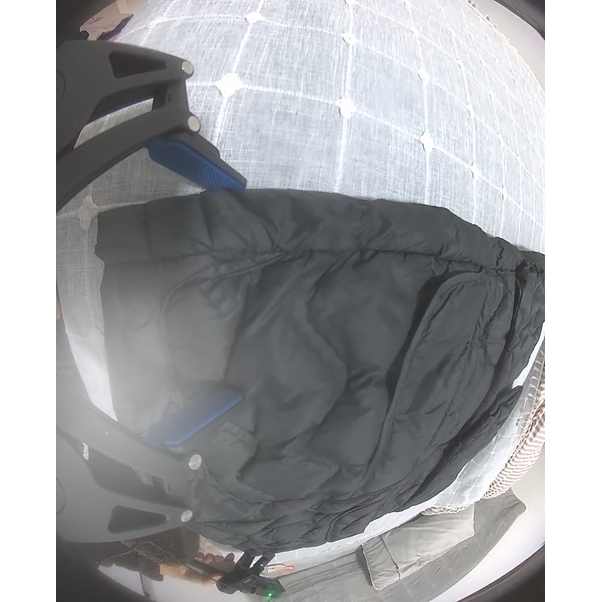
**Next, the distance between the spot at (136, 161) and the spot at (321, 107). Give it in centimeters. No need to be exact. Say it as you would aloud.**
Eleven centimetres

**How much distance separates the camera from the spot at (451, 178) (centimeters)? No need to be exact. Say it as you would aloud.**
Fourteen centimetres

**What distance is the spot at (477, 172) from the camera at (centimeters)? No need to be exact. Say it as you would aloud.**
Fourteen centimetres

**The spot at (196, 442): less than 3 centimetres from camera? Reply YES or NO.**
NO

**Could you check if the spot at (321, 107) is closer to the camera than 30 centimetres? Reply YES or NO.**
YES

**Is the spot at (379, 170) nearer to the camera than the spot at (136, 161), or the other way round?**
The spot at (136, 161)

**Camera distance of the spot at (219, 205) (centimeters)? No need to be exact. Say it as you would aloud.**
Nine centimetres

